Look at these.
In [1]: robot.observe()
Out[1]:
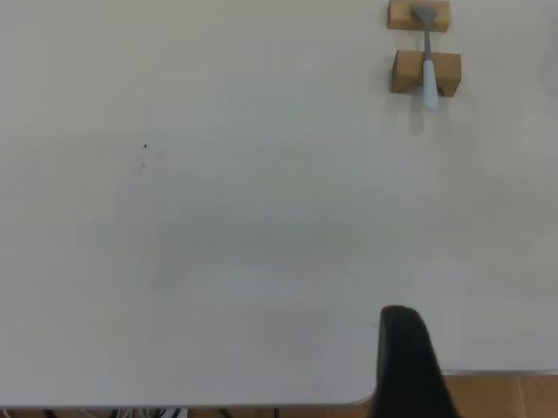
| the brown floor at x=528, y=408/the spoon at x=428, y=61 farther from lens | The brown floor. |
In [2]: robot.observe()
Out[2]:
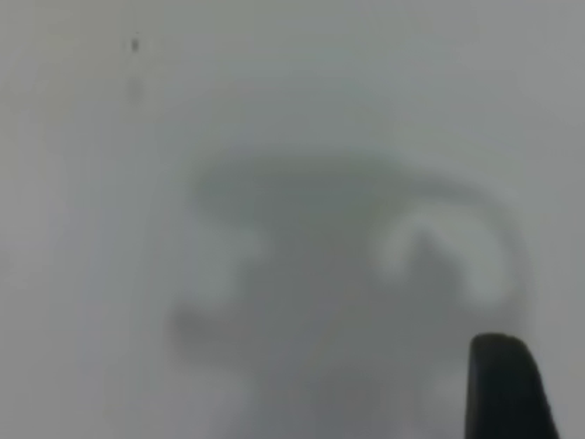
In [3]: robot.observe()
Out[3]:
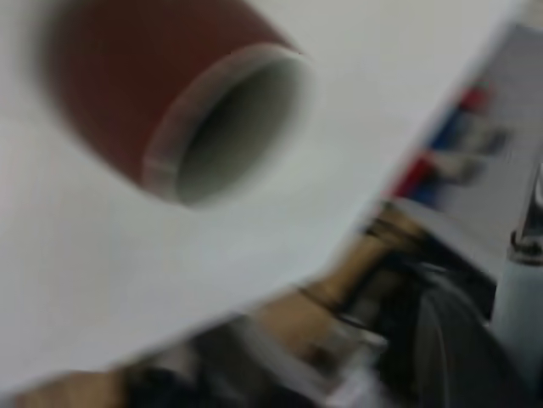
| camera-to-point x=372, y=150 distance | 649 millimeters. |
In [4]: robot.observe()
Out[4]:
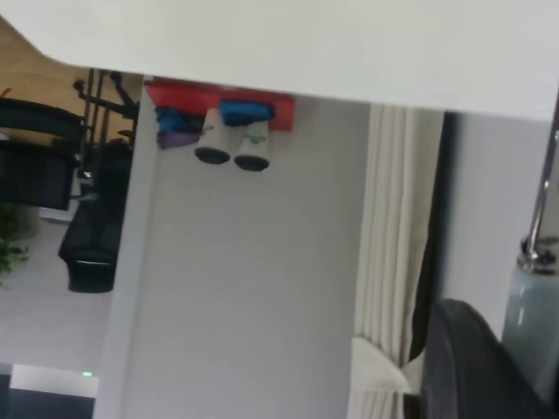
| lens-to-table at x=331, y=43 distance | 459 millimeters. |
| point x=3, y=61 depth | 3677 millimeters. |
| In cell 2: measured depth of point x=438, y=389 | 403 millimeters. |
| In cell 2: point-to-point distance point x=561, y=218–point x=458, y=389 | 95 millimeters. |
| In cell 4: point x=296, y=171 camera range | 1646 millimeters. |
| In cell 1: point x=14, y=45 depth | 603 millimeters. |
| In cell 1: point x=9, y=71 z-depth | 588 millimeters. |
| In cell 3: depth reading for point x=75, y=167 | 301 millimeters. |
